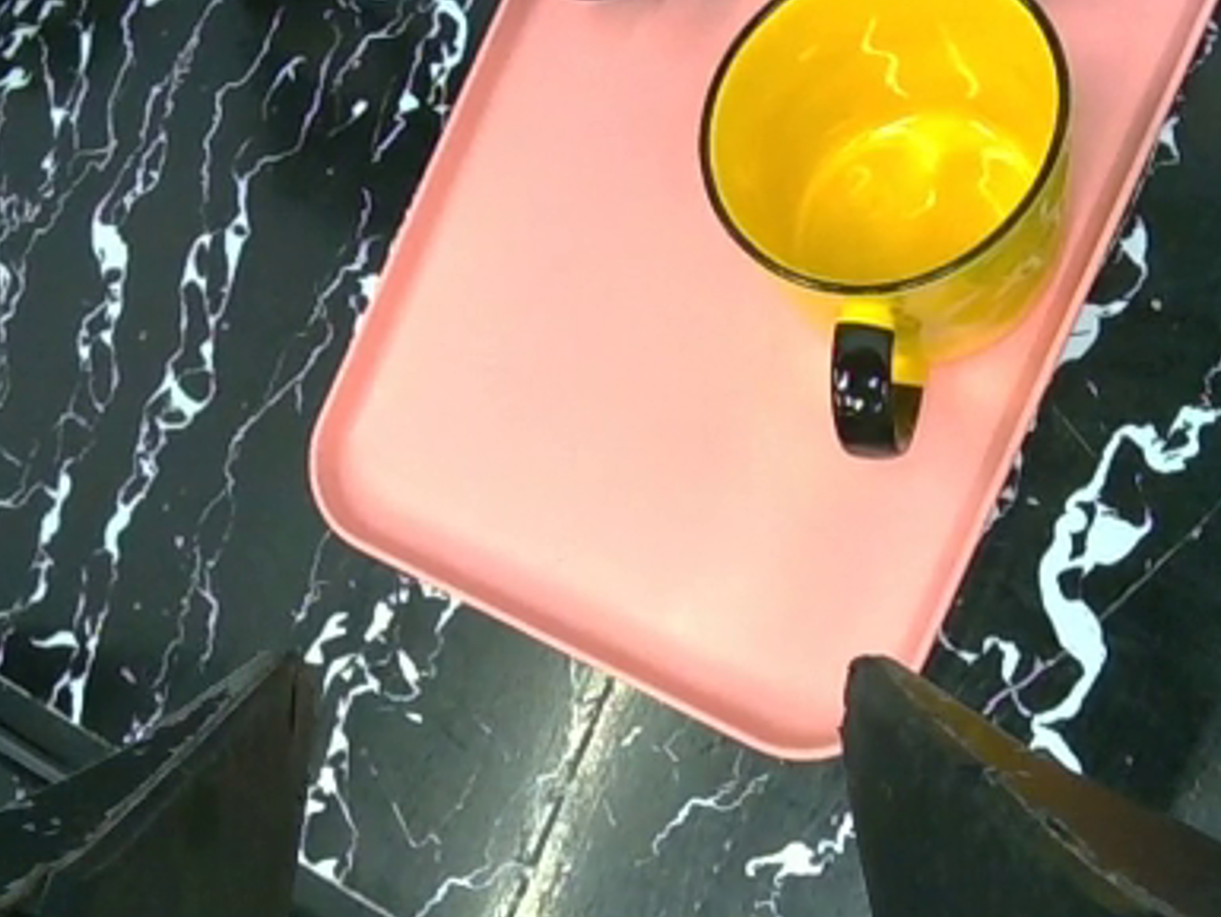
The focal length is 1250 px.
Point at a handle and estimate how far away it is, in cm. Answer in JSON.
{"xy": [876, 410], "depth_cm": 30.0}
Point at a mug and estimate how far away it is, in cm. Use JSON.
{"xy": [883, 144], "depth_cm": 37.6}
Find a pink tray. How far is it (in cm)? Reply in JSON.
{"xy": [572, 429], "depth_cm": 41.0}
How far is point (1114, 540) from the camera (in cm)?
34.7
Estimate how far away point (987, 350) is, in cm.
36.4
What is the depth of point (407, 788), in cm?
41.7
